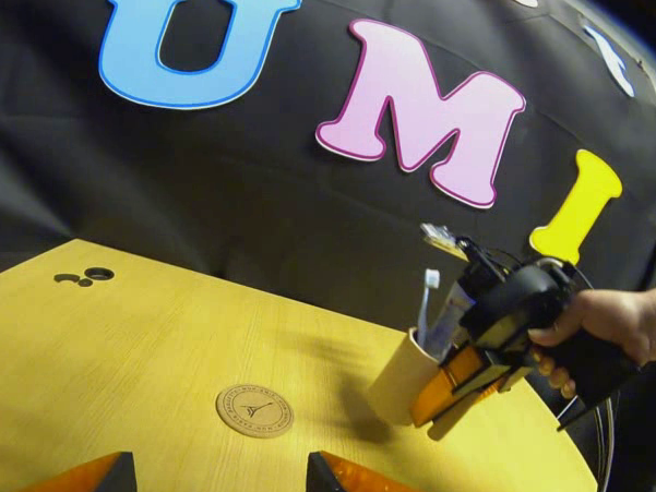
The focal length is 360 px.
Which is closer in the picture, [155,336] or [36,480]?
[36,480]

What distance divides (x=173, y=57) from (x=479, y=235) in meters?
0.65

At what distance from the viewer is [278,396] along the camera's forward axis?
37.9 cm

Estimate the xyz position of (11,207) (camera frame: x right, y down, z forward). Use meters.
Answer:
(-0.588, -0.121, 0.469)

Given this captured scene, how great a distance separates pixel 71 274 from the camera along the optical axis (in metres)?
0.46

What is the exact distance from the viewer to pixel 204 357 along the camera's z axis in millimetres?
403

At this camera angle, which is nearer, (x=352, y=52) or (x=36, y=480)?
(x=36, y=480)

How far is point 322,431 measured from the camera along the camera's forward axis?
346 mm

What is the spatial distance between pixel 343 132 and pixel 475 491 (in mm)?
616

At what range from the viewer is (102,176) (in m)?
0.53

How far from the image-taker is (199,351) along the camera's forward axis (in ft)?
1.34

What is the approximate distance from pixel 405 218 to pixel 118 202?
20.92 inches

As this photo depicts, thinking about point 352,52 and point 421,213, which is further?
point 421,213

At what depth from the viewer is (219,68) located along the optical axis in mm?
485

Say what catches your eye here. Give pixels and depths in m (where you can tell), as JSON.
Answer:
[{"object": "round wooden table", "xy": [54, 374], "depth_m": 0.252}, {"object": "beige cup", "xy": [397, 384], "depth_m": 0.348}, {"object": "round cork coaster", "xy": [254, 411], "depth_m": 0.336}, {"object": "cable", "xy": [605, 475]}, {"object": "toothbrush", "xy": [432, 278], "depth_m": 0.392}]

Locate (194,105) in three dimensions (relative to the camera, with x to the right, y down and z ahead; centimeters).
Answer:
(-19.4, -27.1, 50.3)

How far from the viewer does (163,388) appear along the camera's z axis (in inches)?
12.28

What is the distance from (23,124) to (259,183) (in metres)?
0.47
